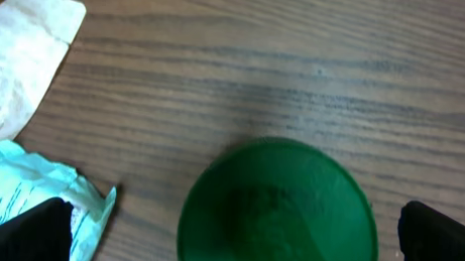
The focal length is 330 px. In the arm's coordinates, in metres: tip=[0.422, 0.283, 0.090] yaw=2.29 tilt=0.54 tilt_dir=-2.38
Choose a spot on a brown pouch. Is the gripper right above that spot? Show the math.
Brown pouch: pixel (0, 24)
Spot straight below the gripper: (243, 207)
Gap right in the picture ≈ -0.143 m
Gap up in the picture ≈ 0.084 m
Picture right, in the arm's axes = (cos(yaw), sin(yaw)) = (cos(2.29), sin(2.29)) = (-0.659, 0.752)
Picture up, in the arm's axes = (-sin(yaw), cos(yaw)) = (-0.752, -0.659)
Move = gap right × picture right + gap up × picture up = -0.143 × (-0.659, 0.752) + 0.084 × (-0.752, -0.659) = (0.031, -0.163) m
New position = tip + move = (0.422, 0.283) + (0.031, -0.163) = (0.453, 0.120) m
Length of the move = √(0.031² + (-0.163)²) = 0.166 m
Lined up (within 0.02 m)? 0.166 ≥ 0.02, so no
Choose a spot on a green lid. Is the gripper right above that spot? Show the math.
Green lid: pixel (276, 223)
Spot straight below the gripper: (243, 207)
Gap right in the picture ≈ 0.010 m
Gap up in the picture ≈ -0.005 m
Picture right, in the arm's axes = (cos(yaw), sin(yaw)) = (cos(2.29), sin(2.29)) = (-0.659, 0.752)
Picture up, in the arm's axes = (-sin(yaw), cos(yaw)) = (-0.752, -0.659)
Move = gap right × picture right + gap up × picture up = 0.010 × (-0.659, 0.752) + (-0.005) × (-0.752, -0.659) = (-0.003, 0.011) m
New position = tip + move = (0.422, 0.283) + (-0.003, 0.011) = (0.419, 0.294) m
Length of the move = √((-0.003)² + 0.011²) = 0.011 m
Lined up (within 0.02 m)? 0.011 < 0.02, so yes
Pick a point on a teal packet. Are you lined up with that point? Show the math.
Teal packet: pixel (20, 179)
Spot straight below the gripper: (243, 207)
Gap right in the picture ≈ -0.124 m
Gap up in the picture ≈ -0.003 m
Picture right, in the arm's axes = (cos(yaw), sin(yaw)) = (cos(2.29), sin(2.29)) = (-0.659, 0.752)
Picture up, in the arm's axes = (-sin(yaw), cos(yaw)) = (-0.752, -0.659)
Move = gap right × picture right + gap up × picture up = -0.124 × (-0.659, 0.752) + (-0.003) × (-0.752, -0.659) = (0.084, -0.091) m
New position = tip + move = (0.422, 0.283) + (0.084, -0.091) = (0.506, 0.192) m
Length of the move = √(0.084² + (-0.091)²) = 0.124 m
Lined up (within 0.02 m)? 0.124 ≥ 0.02, so no
